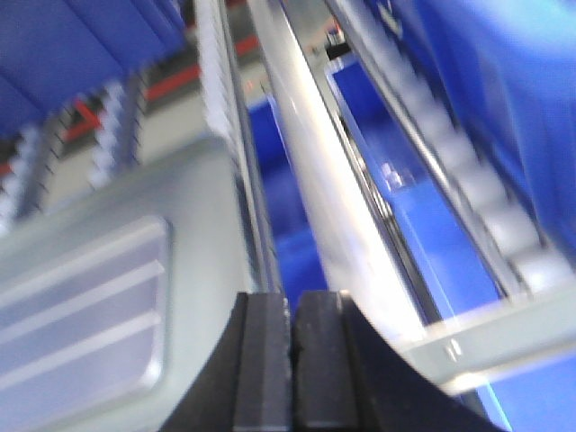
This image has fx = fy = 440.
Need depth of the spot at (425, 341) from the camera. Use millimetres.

roughly 248 mm

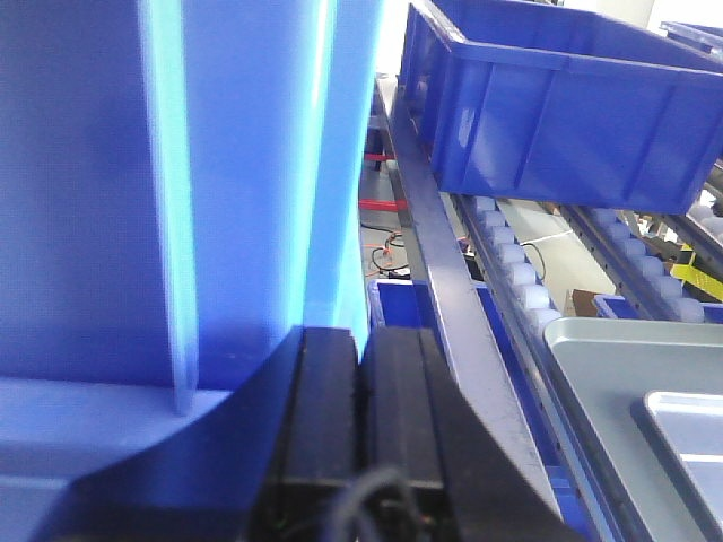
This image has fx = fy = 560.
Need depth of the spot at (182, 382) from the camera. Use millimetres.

roughly 110 mm

